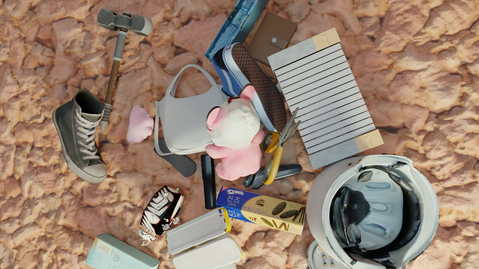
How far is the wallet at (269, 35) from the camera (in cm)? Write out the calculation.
Edges: (283, 18), (260, 62)
Actual size across the view: about 12.3 cm
Size in pixels = sqrt((283 - 260)^2 + (62 - 18)^2) = 50 px
Focal length: about 340 px
Distance from the camera = focal length * actual size / size in pixels = 340 * 12.3 / 50 = 83.6 cm
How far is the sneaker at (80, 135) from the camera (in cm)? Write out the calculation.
Edges: (84, 88), (86, 181)
Actual size across the view: about 23.7 cm
Size in pixels = sqrt((86 - 84)^2 + (181 - 88)^2) = 93 px
Distance from the camera = focal length * actual size / size in pixels = 340 * 23.7 / 93 = 86.6 cm
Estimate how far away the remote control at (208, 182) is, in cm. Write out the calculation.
Edges: (206, 154), (210, 209)
Actual size across the view: about 13.7 cm
Size in pixels = sqrt((210 - 206)^2 + (209 - 154)^2) = 55 px
Distance from the camera = focal length * actual size / size in pixels = 340 * 13.7 / 55 = 84.7 cm
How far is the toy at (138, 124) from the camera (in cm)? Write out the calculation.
Edges: (140, 105), (133, 143)
Actual size across the view: about 10.0 cm
Size in pixels = sqrt((140 - 133)^2 + (143 - 105)^2) = 39 px
Distance from the camera = focal length * actual size / size in pixels = 340 * 10.0 / 39 = 87.2 cm
